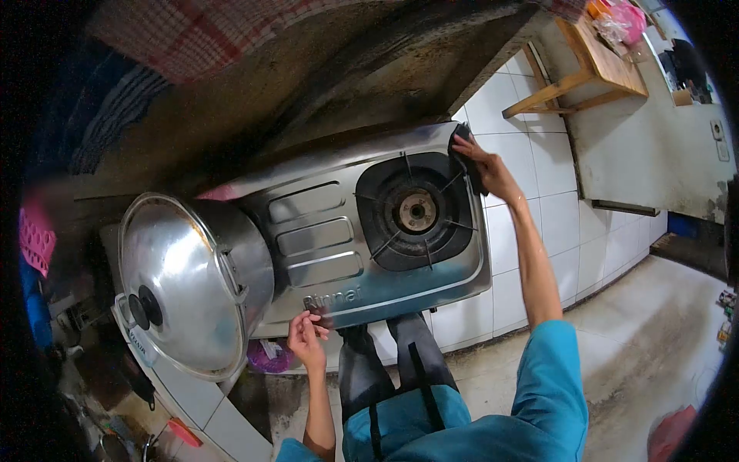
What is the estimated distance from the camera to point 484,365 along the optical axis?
3.567 feet

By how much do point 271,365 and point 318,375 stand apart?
931mm

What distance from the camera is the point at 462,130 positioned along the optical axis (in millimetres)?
426

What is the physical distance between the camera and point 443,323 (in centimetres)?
124.9

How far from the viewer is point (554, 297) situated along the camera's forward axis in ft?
1.040

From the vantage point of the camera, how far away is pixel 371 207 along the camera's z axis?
0.446 m

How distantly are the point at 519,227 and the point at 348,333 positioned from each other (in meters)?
0.840

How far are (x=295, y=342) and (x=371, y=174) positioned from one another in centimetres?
36.0

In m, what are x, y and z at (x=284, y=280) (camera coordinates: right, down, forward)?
(-0.210, 0.101, 0.473)

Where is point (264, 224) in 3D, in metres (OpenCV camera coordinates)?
(-0.239, -0.018, 0.438)

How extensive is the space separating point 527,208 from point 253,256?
1.594 ft

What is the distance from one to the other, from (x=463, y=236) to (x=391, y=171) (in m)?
0.193

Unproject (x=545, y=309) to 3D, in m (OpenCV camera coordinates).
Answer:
(0.279, 0.129, 0.317)

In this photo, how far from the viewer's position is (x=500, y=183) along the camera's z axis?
1.258ft

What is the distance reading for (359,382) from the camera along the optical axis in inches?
24.67

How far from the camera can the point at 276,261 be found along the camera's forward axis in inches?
18.19

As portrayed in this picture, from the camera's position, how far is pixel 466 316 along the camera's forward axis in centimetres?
123.3

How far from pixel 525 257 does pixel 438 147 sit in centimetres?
27.6
